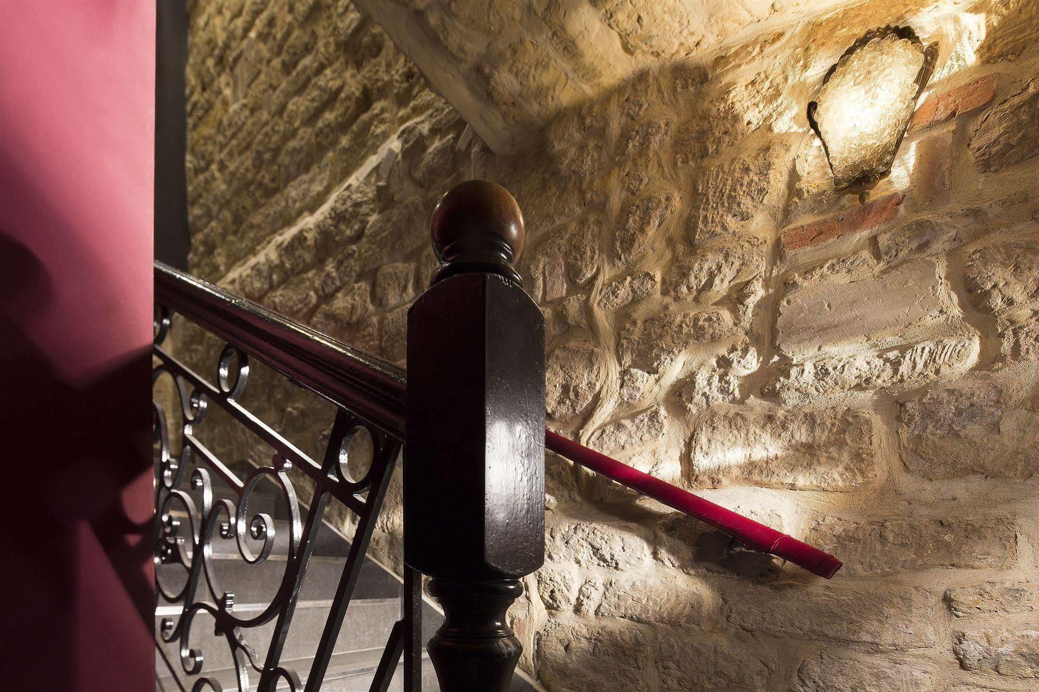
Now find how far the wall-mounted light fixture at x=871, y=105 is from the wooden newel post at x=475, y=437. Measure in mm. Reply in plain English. Looks like 1029 millimeters.
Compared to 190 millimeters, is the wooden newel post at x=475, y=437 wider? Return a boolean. false
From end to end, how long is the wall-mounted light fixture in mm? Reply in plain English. 291 millimeters or so.
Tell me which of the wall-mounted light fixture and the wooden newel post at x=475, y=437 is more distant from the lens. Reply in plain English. The wall-mounted light fixture, I'd say.
